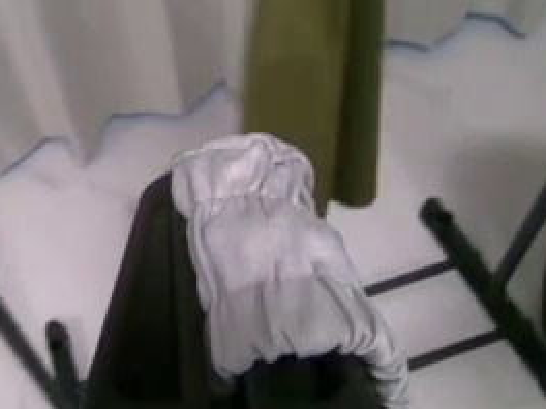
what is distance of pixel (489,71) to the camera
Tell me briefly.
Looks like 5.1 feet.
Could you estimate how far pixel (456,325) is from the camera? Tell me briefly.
Roughly 3.9 feet from the viewpoint.
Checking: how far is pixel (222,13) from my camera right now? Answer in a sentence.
I'd estimate 4.3 feet.
